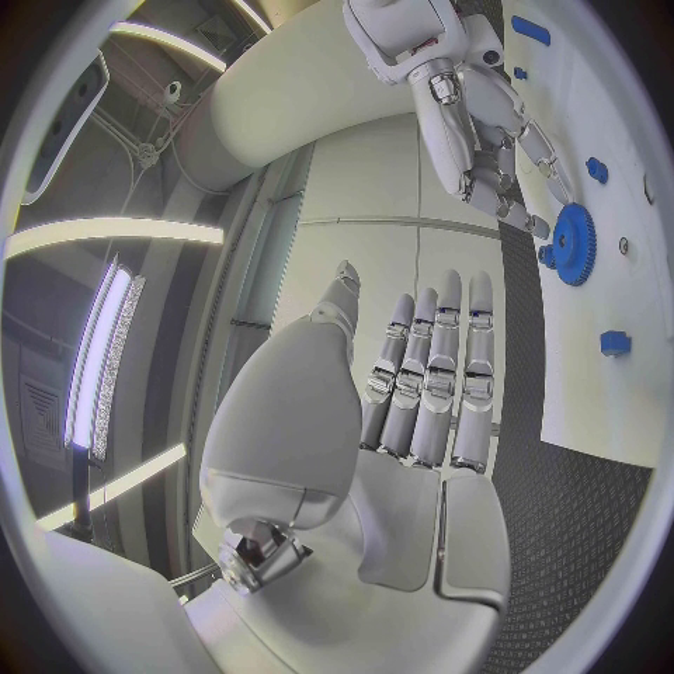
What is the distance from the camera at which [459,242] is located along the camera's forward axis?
77.7cm

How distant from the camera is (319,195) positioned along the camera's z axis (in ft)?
3.700

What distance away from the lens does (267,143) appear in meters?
1.099

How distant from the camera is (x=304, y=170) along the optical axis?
5.148ft

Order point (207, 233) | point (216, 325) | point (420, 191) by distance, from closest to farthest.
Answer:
point (420, 191) → point (207, 233) → point (216, 325)

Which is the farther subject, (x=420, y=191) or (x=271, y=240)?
(x=271, y=240)

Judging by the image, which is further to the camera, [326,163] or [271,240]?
[271,240]

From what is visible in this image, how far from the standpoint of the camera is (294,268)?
1.122 meters

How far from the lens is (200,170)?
3.811ft

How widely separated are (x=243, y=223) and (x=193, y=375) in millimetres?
1125

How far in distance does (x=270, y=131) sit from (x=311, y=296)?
1.056 meters

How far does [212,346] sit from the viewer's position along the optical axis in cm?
141.7

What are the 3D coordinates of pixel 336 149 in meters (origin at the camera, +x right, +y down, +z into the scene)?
(-0.027, -1.104, 1.136)

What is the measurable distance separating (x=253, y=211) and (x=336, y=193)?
902 millimetres

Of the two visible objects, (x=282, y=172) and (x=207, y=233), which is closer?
(x=207, y=233)

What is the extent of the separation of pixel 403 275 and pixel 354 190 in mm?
552

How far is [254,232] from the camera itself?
1.580 m

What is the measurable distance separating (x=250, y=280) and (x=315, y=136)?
112.5 centimetres

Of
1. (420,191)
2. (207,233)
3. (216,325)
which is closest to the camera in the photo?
(420,191)

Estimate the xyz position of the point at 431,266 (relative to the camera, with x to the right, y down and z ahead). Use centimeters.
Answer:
(43.4, -27.5, 82.0)

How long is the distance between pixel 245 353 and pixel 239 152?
135.9 centimetres

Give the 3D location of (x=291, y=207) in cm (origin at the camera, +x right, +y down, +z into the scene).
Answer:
(-44.1, -95.7, 155.2)

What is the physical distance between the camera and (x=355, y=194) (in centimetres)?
102.3
